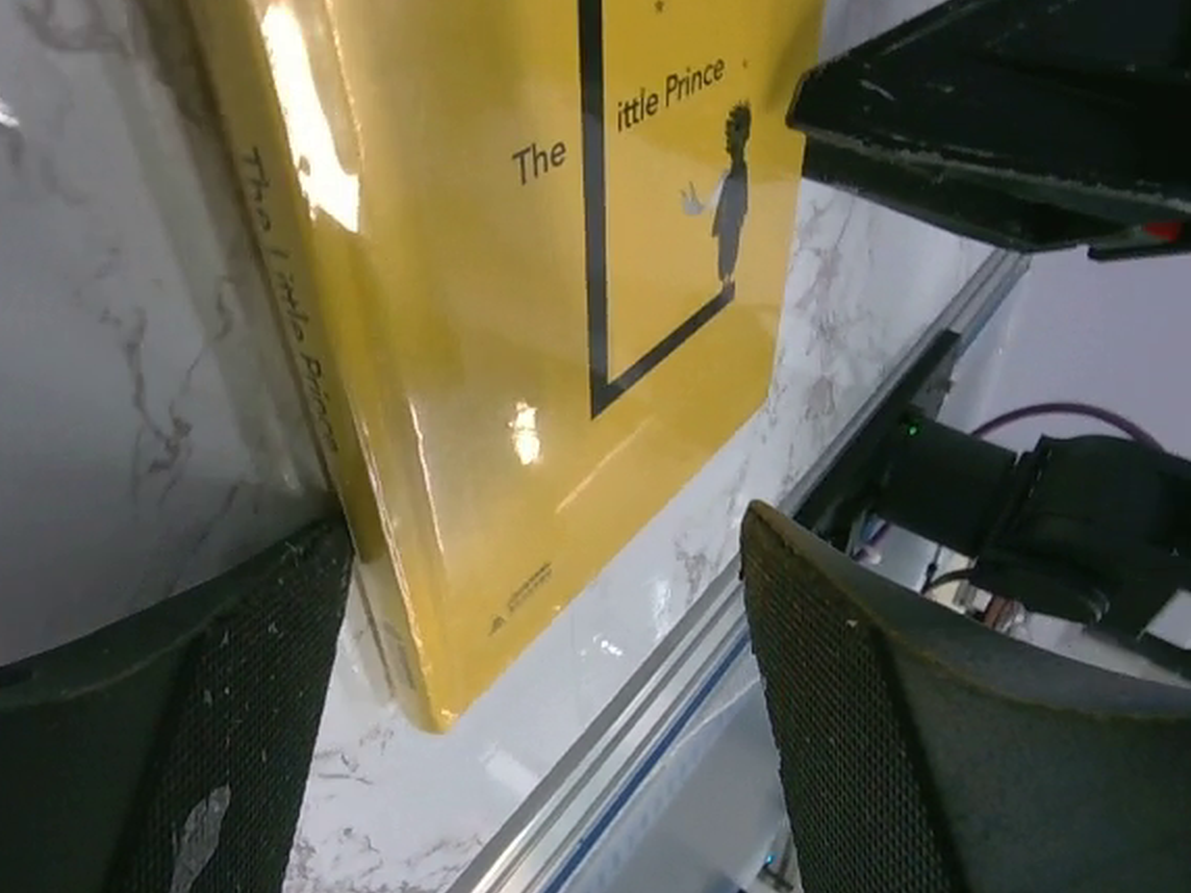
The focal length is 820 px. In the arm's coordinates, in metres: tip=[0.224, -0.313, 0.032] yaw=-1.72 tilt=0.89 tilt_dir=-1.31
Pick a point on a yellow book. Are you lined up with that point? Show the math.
Yellow book: pixel (519, 159)
Spot straight below the gripper: (495, 494)
Error right in the picture ~ 0.007 m
Error up in the picture ~ 0.062 m
Picture right, in the arm's axes = (cos(yaw), sin(yaw)) = (cos(-1.72), sin(-1.72)) = (-0.149, -0.989)
Picture up, in the arm's axes = (-sin(yaw), cos(yaw)) = (0.989, -0.149)
Move = error right * picture right + error up * picture up = 0.007 * (-0.149, -0.989) + 0.062 * (0.989, -0.149) = (0.060, -0.016) m
Target = tip + move = (0.224, -0.313) + (0.060, -0.016) = (0.284, -0.329) m
Length of the move = sqrt(0.060**2 + (-0.016)**2) = 0.062 m
Lined up (within 0.02 m)? 0.062 >= 0.02, so no
